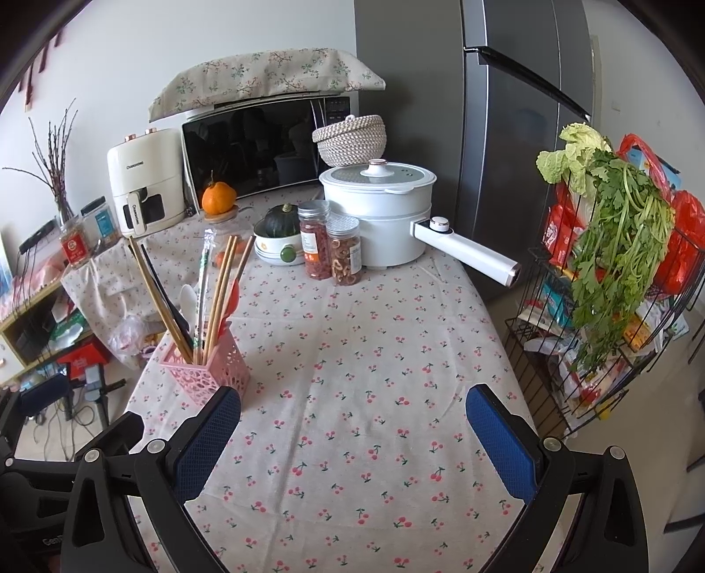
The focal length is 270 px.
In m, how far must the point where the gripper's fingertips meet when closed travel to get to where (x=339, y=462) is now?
0.190

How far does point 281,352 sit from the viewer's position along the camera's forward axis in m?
0.395

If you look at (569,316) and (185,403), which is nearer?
(185,403)

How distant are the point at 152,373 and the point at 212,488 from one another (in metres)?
0.237

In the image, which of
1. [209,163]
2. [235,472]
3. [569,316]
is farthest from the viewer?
[209,163]

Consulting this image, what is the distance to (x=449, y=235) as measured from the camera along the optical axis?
435 millimetres

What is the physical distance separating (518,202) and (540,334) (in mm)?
427

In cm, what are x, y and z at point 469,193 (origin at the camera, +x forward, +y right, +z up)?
(59.0, 28.5, 29.2)

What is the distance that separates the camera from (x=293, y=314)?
45.7 centimetres

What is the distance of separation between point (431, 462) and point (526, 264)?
36.40 inches

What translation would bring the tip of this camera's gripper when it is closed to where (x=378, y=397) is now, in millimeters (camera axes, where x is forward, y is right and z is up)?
(202, 29, -74)

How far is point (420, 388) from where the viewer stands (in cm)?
33.8

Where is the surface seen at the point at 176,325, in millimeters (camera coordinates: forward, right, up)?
(280, -218, -18)

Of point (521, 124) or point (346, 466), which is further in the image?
point (521, 124)

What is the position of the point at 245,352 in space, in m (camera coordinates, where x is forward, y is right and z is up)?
(0.394, -0.169, -0.066)

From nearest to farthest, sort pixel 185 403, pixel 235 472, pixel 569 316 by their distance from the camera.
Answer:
1. pixel 235 472
2. pixel 185 403
3. pixel 569 316

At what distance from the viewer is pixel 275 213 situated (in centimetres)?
54.3

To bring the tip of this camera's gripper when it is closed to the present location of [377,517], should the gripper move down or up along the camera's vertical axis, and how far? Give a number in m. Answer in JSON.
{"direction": "down", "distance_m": 0.169}

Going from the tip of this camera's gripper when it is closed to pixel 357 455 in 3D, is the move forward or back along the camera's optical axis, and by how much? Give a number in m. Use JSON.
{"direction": "forward", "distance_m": 0.143}

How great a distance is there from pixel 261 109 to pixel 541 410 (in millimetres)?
930

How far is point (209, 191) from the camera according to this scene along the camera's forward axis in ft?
1.582

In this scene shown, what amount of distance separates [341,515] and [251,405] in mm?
182

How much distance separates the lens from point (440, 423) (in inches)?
11.63

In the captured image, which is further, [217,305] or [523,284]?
[523,284]

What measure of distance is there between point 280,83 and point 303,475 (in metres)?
0.769

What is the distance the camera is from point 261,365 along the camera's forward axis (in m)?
0.376

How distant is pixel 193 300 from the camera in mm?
291
